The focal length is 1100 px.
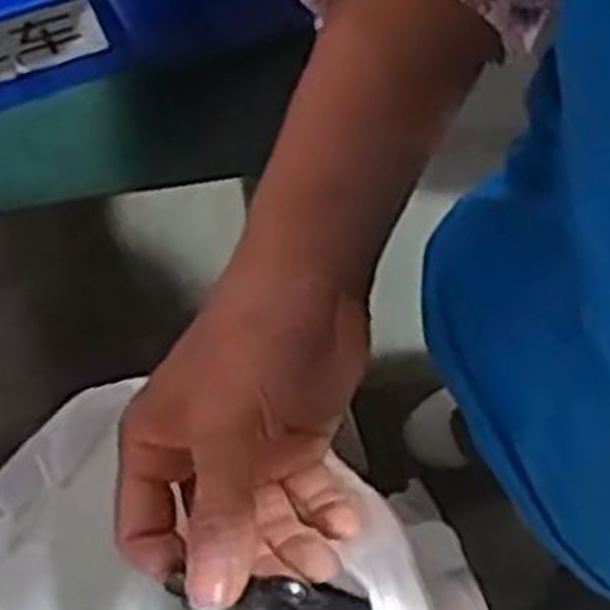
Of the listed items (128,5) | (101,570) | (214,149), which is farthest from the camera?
(101,570)

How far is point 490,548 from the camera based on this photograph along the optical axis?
1.18 metres

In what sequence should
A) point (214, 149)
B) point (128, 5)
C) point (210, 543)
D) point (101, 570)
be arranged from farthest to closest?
1. point (101, 570)
2. point (214, 149)
3. point (128, 5)
4. point (210, 543)

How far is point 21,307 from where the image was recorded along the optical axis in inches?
55.98

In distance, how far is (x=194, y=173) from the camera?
599 millimetres

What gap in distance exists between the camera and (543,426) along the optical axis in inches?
16.37

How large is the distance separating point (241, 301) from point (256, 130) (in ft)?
0.86

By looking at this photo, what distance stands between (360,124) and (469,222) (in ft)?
0.45

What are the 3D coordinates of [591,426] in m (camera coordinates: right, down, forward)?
(0.103, 0.044, 0.388)

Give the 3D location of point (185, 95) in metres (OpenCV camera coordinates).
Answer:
(-0.067, -0.117, 0.620)

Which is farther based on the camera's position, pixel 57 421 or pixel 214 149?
pixel 214 149

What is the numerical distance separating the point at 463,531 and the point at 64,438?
2.452 feet

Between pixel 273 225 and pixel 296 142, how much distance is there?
0.097 ft

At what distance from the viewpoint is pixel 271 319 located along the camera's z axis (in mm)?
364

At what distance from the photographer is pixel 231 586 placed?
35.3cm

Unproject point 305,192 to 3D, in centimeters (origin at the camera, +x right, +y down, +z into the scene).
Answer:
(0.1, -3.8, 37.1)

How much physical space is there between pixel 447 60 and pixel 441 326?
0.522 ft

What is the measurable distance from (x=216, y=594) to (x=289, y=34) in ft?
1.21

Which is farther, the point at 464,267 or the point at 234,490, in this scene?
the point at 464,267

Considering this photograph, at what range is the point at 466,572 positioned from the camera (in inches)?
45.05

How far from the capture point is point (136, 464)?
0.38 metres

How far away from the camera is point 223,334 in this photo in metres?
0.36

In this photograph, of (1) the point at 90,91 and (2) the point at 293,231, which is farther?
(1) the point at 90,91
